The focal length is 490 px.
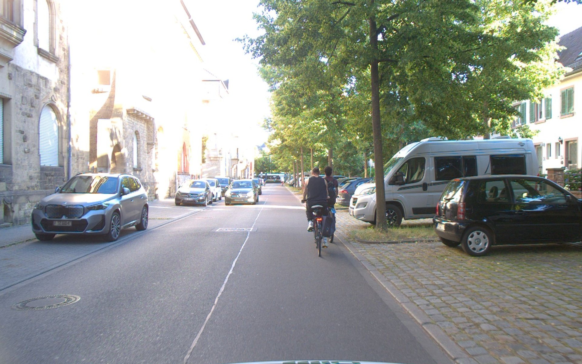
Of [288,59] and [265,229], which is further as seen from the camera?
[265,229]

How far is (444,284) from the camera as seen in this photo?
22.2ft

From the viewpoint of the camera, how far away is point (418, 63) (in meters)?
11.9

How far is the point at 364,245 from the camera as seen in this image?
10807 mm

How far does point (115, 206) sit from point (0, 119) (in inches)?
215

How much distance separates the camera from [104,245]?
11.1 meters

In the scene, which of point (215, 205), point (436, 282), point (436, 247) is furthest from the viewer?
point (215, 205)

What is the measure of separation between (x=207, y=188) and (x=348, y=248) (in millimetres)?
19211

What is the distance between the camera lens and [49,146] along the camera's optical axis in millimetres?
17423

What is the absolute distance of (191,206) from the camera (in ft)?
86.9

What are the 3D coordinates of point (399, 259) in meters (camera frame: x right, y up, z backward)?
(1.88, -1.39, -8.92)

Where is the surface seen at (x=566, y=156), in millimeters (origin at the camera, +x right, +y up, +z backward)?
(15215, 1188, -27443)

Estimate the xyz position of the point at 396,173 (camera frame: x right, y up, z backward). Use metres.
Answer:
(2.87, 0.14, -14.02)

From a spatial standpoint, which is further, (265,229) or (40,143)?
(40,143)

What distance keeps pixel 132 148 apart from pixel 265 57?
17.7 m

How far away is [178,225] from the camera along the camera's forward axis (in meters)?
15.8

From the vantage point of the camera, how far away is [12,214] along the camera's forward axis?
14.6 metres

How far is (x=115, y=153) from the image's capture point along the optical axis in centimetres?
2551

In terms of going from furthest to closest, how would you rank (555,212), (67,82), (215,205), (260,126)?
(260,126)
(215,205)
(67,82)
(555,212)

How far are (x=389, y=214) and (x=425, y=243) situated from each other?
10.9 ft

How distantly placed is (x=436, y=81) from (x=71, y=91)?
13721 mm

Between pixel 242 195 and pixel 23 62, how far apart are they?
1548 cm

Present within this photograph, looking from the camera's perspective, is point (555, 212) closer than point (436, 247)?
Yes
